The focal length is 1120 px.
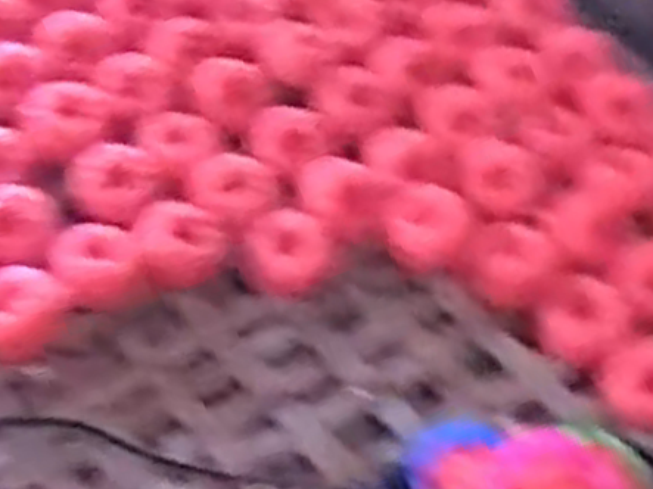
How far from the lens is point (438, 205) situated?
2.262ft

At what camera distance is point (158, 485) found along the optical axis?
59.6 centimetres

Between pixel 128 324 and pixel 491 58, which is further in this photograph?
pixel 491 58

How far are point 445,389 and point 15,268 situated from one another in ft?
0.842

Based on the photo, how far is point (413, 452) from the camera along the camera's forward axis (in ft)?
1.960

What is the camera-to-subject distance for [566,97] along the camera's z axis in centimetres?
77.3

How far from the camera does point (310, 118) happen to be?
28.35 inches

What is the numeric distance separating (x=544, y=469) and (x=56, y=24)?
0.414 metres

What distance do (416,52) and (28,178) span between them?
27.8 centimetres

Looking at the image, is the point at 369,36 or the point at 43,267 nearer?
the point at 43,267

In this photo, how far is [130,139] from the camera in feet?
2.259

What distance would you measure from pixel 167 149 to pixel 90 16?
11.8 centimetres

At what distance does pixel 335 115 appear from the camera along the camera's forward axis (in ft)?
2.371

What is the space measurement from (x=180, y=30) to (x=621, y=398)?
36.3cm

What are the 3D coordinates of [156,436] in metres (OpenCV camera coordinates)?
(-0.093, 0.106, 0.609)

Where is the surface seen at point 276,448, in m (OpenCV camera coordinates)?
(-0.028, 0.112, 0.615)

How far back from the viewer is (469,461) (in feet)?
1.915

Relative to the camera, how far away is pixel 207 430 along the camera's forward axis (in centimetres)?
61.6

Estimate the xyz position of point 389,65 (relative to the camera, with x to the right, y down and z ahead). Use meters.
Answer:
(0.042, -0.120, 0.764)

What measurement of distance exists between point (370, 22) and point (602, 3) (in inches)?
12.24
